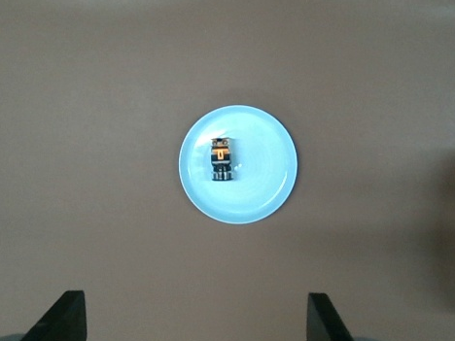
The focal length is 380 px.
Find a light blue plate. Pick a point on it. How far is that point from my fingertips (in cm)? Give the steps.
Where the fingertips would meet: pixel (196, 313), depth ≈ 16.4 cm
Light blue plate: pixel (261, 143), depth ≈ 59.3 cm
Ahead = object depth - fingertip depth = 59.3 - 16.4 = 42.9 cm
Right of the fingertips ≈ 7.5 cm
Down from the fingertips ≈ -10.6 cm
Distance = √(ahead² + right² + down²) = √(42.9² + 7.5² + (-10.6)²) = 44.8 cm
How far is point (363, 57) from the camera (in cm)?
57.7
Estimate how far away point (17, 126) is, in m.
0.648
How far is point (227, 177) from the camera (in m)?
0.588
